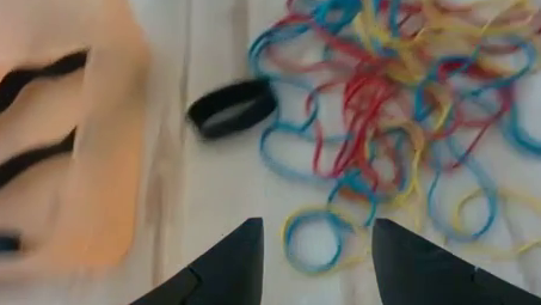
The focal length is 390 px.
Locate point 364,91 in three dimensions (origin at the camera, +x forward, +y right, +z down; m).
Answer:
(0.236, 0.058, -0.037)

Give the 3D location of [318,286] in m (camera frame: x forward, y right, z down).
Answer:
(0.195, 0.025, 0.069)

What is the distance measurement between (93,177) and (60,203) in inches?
1.00

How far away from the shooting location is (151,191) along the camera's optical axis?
0.773 feet

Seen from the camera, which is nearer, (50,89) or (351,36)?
(351,36)

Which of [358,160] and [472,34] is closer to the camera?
[358,160]

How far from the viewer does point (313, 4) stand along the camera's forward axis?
27.5cm

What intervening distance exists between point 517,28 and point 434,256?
8.80 inches

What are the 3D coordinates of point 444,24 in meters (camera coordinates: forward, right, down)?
(0.242, 0.110, -0.081)

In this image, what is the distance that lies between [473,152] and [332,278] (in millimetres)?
104

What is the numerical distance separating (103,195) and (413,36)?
0.717 ft

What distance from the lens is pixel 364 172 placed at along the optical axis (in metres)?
0.214

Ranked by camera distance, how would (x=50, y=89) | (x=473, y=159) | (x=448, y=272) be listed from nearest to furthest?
(x=448, y=272) < (x=473, y=159) < (x=50, y=89)

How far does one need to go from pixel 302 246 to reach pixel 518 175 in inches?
4.80

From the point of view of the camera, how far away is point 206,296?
0.063m

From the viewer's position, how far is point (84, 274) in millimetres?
220

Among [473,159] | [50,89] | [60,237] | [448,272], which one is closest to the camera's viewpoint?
[448,272]

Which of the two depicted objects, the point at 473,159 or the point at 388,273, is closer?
the point at 388,273

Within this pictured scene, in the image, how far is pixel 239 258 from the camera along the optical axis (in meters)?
0.078

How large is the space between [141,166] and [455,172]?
0.185m

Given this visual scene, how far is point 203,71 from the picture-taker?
267 millimetres

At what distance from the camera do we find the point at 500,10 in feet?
0.806

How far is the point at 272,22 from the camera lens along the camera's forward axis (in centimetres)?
27.5
